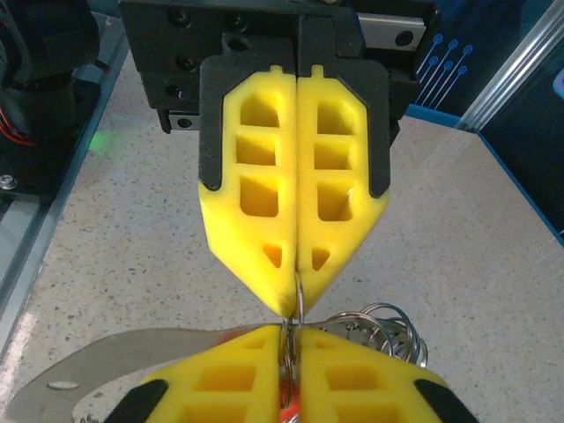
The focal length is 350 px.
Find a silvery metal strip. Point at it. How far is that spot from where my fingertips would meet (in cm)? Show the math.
Where the fingertips would meet: at (288, 343), depth ≈ 9.3 cm
Silvery metal strip: at (545, 35), depth ≈ 65.2 cm
Forward = object depth - fingertip depth = 65.2 - 9.3 = 55.9 cm
Right of the fingertips ≈ 49.8 cm
Down from the fingertips ≈ -37.7 cm
Straight-line distance = sqrt(forward^2 + right^2 + down^2) = sqrt(55.9^2 + 49.8^2 + (-37.7)^2) = 83.8 cm
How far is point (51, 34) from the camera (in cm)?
27.0
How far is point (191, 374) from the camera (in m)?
0.066
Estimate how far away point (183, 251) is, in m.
0.327
